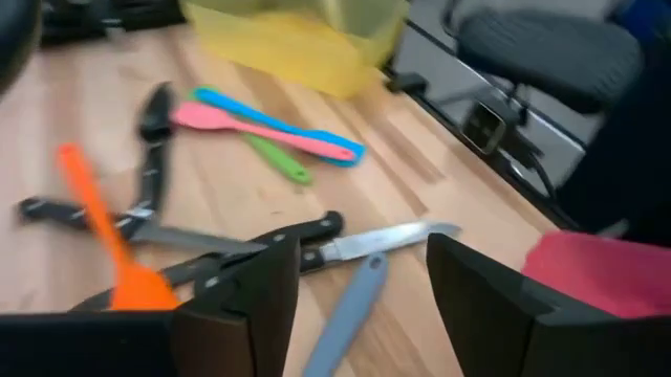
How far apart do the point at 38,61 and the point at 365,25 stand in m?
0.45

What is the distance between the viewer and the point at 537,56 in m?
0.79

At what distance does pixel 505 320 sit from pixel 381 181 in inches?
10.89

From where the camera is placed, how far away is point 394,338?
9.53 inches

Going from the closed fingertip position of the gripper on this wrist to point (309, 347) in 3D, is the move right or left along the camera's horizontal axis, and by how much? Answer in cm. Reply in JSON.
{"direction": "left", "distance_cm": 2.9}

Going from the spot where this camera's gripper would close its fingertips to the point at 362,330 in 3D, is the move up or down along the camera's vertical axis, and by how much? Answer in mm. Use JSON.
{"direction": "down", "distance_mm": 81}

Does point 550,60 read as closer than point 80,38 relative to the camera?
No

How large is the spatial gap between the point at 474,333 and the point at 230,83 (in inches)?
16.88

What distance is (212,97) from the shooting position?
0.38m

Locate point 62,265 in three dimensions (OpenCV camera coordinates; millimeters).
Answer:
(-213, 57, 259)

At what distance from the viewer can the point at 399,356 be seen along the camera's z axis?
9.26 inches

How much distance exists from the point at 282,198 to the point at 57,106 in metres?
0.29

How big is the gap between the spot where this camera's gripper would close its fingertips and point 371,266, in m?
0.17

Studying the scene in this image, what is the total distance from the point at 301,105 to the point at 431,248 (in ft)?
1.12

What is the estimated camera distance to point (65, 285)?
0.25m

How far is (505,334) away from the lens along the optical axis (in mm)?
66

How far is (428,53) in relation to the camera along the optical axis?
229.0 cm

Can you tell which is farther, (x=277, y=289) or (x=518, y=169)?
(x=518, y=169)

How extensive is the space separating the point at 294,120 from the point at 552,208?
0.938 feet

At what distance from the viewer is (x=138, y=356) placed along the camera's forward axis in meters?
0.04

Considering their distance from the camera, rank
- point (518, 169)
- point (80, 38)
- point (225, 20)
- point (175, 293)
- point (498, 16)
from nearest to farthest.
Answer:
point (175, 293) < point (518, 169) < point (225, 20) < point (80, 38) < point (498, 16)

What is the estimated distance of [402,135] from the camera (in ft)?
1.28

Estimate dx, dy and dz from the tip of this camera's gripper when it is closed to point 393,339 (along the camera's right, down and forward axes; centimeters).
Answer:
(3.0, 8.7, 13.3)

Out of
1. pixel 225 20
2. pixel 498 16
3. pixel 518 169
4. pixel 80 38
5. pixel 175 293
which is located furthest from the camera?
pixel 498 16

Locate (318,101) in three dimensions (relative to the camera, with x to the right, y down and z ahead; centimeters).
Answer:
(-2.4, -11.3, 42.0)

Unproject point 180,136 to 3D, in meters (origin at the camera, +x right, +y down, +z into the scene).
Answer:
(-0.168, -0.059, 0.362)

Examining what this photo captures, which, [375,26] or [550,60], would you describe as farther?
[550,60]
